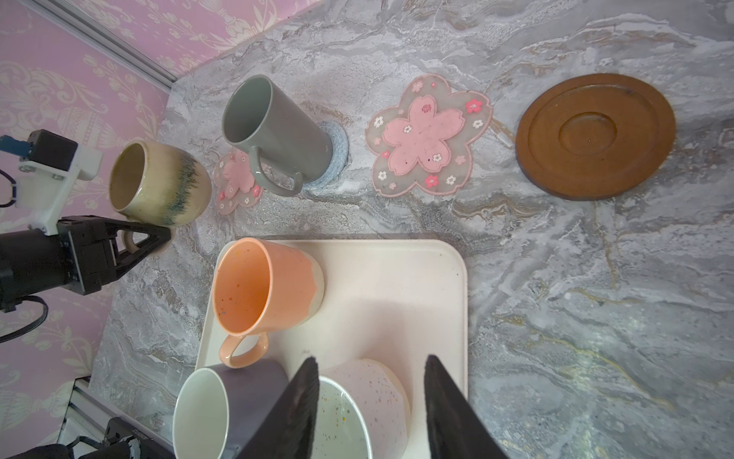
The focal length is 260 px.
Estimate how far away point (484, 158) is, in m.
0.273
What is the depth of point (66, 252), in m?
0.251
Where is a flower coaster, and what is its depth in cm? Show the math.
Location: (419, 134)
Opposite edges: (402, 194), (445, 80)
Size in pixels = √((445 − 402)² + (194 − 80)²) = 122 px
Real size ≈ 14.2 cm
Distance = focal length × real size ÷ size in pixels = 260 × 14.2 ÷ 122 = 30.3 cm
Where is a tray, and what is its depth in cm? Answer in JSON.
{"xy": [391, 316], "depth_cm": 27.7}
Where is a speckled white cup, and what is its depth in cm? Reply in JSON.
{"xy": [365, 380], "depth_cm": 20.8}
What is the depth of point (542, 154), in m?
0.240
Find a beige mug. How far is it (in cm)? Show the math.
Location: (159, 180)
Opposite edges: (111, 173), (210, 196)
Size in pixels = √((210 − 111)² + (196 − 173)²) = 102 px
Real size ≈ 12.7 cm
Distance = focal length × real size ÷ size in pixels = 260 × 12.7 ÷ 102 = 32.4 cm
